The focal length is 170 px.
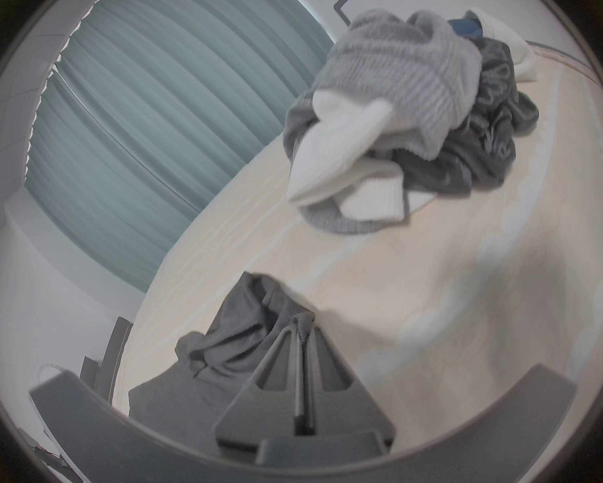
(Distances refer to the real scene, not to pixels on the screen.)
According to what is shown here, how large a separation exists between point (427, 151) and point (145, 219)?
1.951 metres

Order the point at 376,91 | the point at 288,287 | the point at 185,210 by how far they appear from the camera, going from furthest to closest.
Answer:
the point at 185,210
the point at 288,287
the point at 376,91

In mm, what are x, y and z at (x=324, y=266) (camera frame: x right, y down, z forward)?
(18, 19, 130)

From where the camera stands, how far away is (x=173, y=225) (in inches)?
53.78

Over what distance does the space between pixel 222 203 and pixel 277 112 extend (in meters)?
0.902

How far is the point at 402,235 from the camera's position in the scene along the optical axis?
0.338 ft

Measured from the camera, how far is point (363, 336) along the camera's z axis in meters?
0.084

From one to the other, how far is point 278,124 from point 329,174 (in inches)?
51.20

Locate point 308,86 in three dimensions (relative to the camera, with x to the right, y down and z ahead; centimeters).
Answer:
(5.8, -112.6, 97.0)

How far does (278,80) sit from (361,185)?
4.457 feet

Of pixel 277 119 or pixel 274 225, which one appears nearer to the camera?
pixel 274 225

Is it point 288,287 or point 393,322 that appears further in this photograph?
point 288,287

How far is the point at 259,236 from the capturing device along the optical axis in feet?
0.755

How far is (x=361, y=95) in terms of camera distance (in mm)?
61

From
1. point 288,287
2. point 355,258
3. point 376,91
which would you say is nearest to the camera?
point 376,91

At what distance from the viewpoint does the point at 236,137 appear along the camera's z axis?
1082 millimetres

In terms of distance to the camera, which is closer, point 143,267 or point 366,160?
point 366,160

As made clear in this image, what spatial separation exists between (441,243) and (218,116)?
1.412 m

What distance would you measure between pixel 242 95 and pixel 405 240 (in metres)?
1.377

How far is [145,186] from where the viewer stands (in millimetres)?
1085

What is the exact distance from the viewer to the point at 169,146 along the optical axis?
97.6 centimetres

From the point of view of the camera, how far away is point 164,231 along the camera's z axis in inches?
54.31

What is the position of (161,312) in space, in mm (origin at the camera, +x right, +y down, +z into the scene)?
(-380, 196, 361)
